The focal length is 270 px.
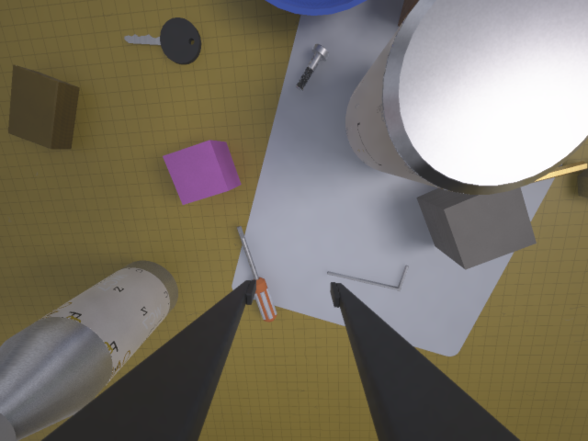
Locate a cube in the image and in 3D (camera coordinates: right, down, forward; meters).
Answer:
(477,224), at (0.112, 0.003, 0.162)

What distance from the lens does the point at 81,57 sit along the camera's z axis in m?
0.193

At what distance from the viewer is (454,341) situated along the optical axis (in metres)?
0.232

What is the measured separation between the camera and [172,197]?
0.709ft

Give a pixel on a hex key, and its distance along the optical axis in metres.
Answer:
(372,282), 0.220 metres

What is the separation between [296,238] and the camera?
0.217 meters

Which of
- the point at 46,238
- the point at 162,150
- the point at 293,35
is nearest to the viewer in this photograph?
the point at 293,35

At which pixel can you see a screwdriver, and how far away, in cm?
[262,286], 21.8 cm

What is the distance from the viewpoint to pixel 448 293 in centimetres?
22.1

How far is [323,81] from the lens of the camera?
7.36 inches

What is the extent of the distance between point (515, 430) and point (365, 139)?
1.048 feet

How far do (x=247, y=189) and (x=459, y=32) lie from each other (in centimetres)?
15.9

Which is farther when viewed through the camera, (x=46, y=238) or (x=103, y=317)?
(x=46, y=238)

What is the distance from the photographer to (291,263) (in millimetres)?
223

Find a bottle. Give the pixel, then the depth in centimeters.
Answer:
[79,347], 14.3 centimeters

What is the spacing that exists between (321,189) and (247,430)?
0.845ft

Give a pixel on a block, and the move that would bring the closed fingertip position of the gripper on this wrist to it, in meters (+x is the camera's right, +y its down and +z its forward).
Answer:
(202, 171), offset (-0.060, -0.062, 0.053)

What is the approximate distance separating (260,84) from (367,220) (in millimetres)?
129

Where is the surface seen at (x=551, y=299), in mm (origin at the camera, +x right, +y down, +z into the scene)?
(211, 65, 218)

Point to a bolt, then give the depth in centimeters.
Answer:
(312,64), 17.7 centimeters

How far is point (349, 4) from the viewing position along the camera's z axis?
147mm

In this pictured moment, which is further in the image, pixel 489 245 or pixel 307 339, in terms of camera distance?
pixel 307 339

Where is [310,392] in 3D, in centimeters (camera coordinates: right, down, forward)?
(1.6, 16.6, 25.6)
